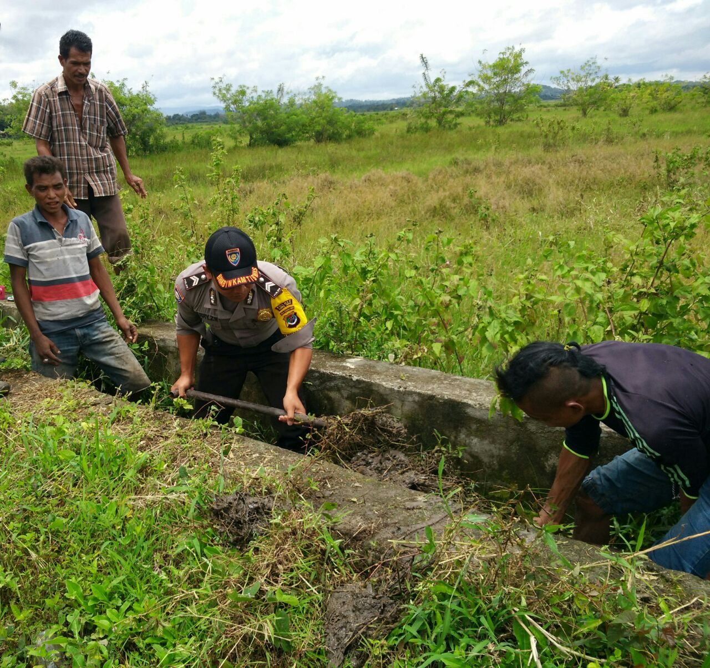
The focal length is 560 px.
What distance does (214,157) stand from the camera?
5.28 metres

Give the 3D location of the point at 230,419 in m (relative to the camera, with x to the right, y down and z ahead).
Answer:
(-0.74, 0.51, 3.36)

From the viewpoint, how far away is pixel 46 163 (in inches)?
125

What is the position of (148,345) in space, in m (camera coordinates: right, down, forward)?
(-1.45, 0.08, 3.95)

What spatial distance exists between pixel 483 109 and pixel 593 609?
20.8 metres

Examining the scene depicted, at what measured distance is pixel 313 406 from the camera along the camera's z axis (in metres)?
3.32

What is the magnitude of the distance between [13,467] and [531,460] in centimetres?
228

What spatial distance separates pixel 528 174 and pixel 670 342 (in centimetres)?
652

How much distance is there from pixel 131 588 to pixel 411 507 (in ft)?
3.24

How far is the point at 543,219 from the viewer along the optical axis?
6559 mm

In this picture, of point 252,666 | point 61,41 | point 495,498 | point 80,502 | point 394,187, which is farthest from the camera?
point 394,187

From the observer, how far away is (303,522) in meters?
1.94

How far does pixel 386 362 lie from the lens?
3.22m

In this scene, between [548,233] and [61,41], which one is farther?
[548,233]

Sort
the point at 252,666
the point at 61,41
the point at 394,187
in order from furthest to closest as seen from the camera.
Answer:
the point at 394,187
the point at 61,41
the point at 252,666

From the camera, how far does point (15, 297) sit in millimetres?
3238

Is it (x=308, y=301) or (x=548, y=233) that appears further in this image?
(x=548, y=233)

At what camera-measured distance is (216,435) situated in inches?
104

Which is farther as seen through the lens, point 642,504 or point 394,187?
point 394,187

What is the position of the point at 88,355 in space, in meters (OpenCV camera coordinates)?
(-1.69, 0.14, 3.57)

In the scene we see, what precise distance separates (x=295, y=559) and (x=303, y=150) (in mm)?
14412

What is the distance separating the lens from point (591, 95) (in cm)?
2122

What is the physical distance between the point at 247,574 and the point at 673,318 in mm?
2293
